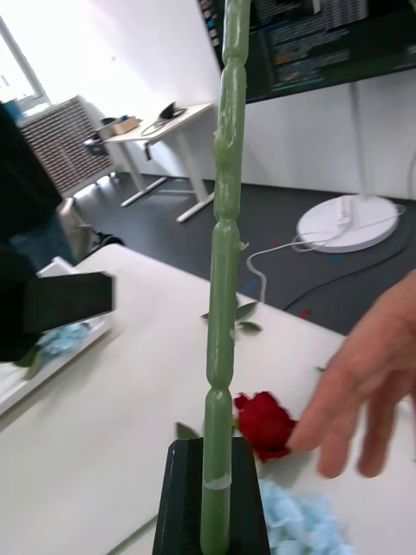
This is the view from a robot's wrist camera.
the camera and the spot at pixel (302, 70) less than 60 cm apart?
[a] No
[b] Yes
[a] No
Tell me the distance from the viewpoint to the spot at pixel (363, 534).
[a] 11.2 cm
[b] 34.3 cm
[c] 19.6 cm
[b] 34.3 cm
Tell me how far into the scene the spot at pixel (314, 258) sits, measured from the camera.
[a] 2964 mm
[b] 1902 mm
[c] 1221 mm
[b] 1902 mm
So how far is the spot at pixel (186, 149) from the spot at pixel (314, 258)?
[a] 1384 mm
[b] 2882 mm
[a] 1384 mm
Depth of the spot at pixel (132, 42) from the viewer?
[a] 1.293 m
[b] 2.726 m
[b] 2.726 m
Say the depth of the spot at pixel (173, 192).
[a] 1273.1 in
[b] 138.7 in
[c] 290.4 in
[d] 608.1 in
[b] 138.7 in
